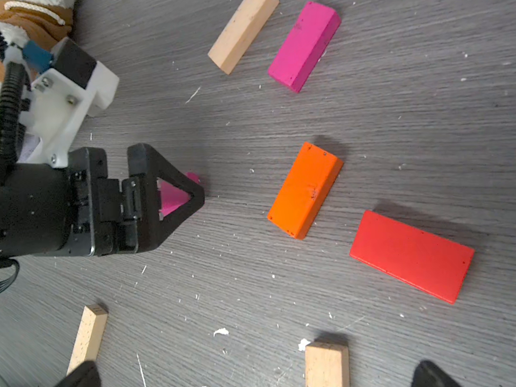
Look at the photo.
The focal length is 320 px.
The actual length of the orange block at (x=309, y=181) is close to 6 centimetres.
